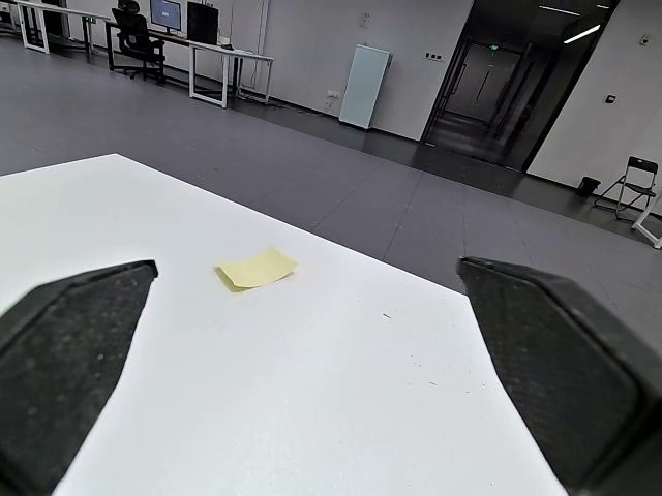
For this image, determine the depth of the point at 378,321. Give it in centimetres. The depth is 34.6 cm.
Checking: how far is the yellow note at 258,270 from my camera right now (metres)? It's about 0.373 m away.
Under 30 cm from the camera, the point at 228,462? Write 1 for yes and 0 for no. 1
